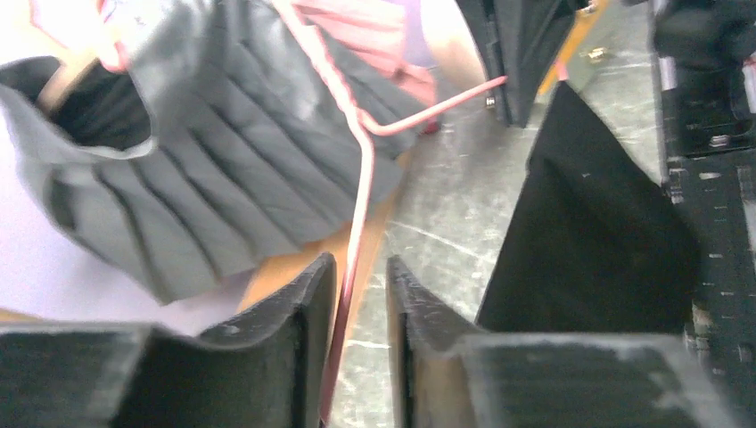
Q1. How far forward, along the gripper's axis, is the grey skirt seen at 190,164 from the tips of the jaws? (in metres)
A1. 0.281 metres or so.

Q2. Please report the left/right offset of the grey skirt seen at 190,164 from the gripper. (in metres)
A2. Approximately 0.238 metres to the left.

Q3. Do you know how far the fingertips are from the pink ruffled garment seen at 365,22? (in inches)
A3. Something like 14.5 inches.

